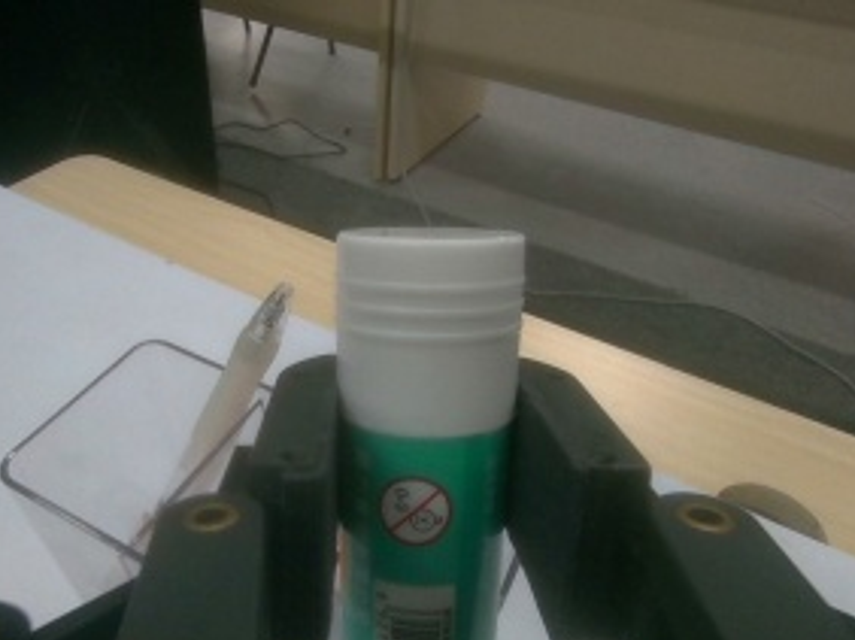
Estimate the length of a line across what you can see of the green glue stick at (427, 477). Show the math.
True size ≈ 1.9 cm
Opposite edges: (350, 477), (501, 477)
Size in the image = 501 − 350 = 151 px
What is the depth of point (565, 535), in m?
0.075
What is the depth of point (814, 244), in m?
1.651
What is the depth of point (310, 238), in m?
0.466
